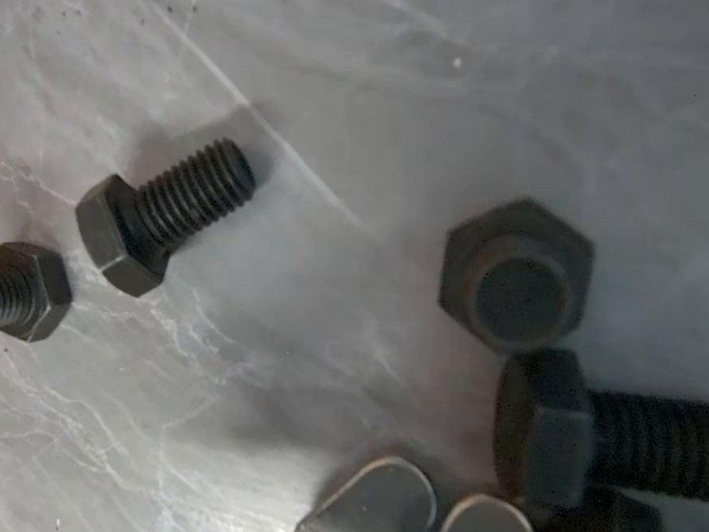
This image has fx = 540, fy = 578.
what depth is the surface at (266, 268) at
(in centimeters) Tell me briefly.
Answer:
It's about 11.4 cm away.
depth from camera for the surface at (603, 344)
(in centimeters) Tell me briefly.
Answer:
Roughly 10.1 cm from the viewpoint.
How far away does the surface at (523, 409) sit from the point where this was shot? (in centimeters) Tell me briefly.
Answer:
The surface at (523, 409) sits about 8.6 cm away.
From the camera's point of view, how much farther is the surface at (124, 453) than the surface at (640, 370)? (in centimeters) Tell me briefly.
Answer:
That's about 2.6 cm.
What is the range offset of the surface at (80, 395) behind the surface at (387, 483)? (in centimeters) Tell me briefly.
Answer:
Roughly 2.3 cm.
